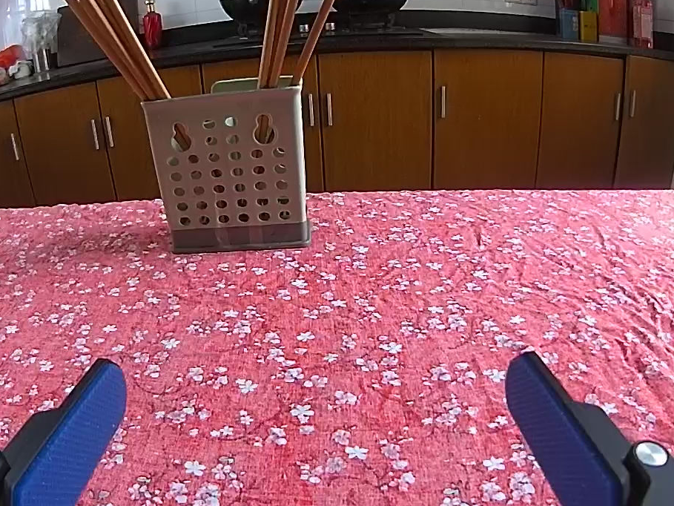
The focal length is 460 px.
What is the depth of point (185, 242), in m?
0.407
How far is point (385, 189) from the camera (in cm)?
158.4
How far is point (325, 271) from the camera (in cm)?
37.1
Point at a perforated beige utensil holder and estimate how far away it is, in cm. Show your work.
Location: (229, 159)
Edge pixels: (157, 176), (304, 166)
Apparent size = sqrt((304 - 157)^2 + (176 - 166)^2) = 147 px
True size: about 12.8 cm
Depth = focal length * true size / apparent size = 460 * 12.8 / 147 = 40.1 cm
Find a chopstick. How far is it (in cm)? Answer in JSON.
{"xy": [308, 49], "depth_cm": 32.7}
